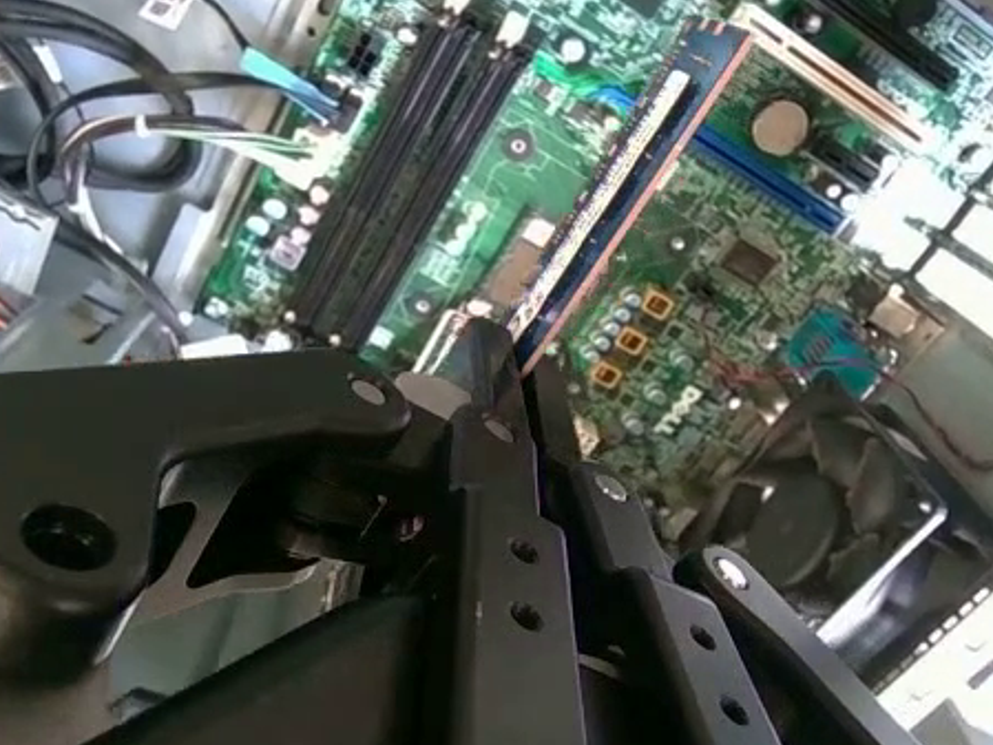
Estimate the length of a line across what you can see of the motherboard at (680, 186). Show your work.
True span ≈ 23.8 cm
Endpoints: (335, 19), (882, 284)
Apparent span = √((882 − 335)² + (284 − 19)²) = 608 px
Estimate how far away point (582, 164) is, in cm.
33.4
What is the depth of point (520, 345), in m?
0.16
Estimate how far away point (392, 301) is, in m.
0.36
